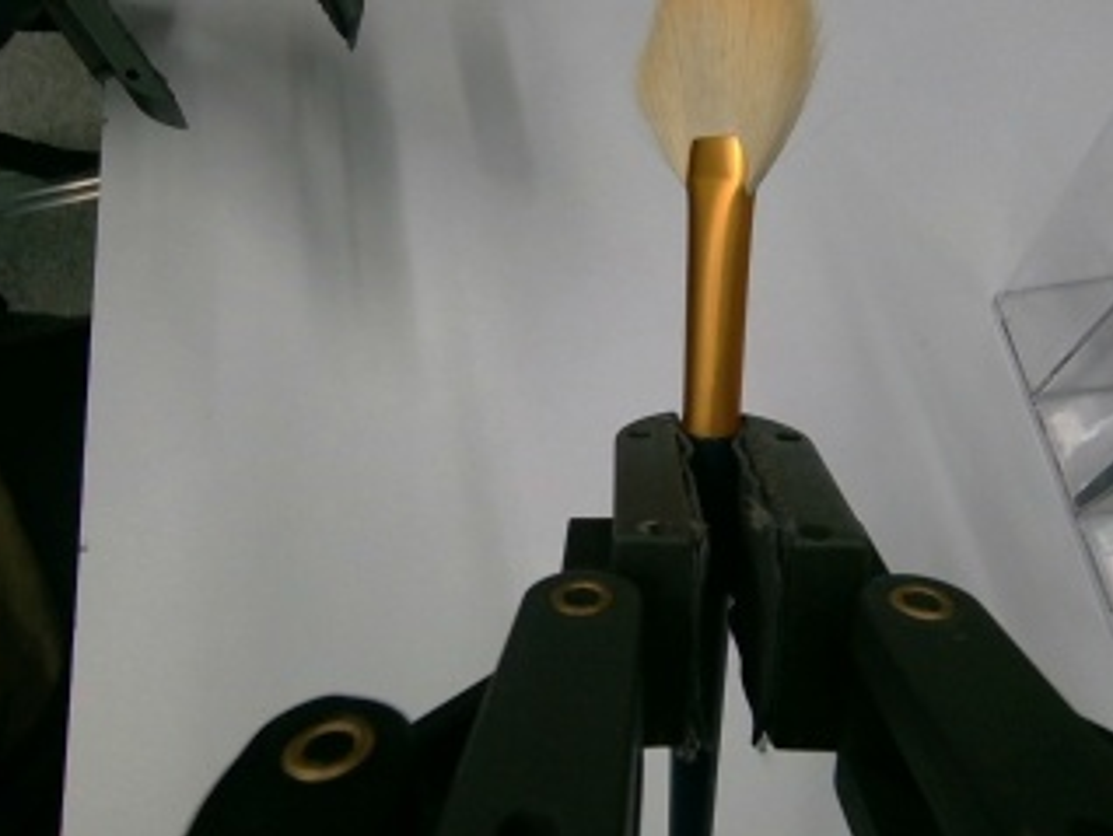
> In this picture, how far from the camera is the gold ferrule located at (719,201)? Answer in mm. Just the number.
89
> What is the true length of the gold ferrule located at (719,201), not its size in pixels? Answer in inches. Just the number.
1.4
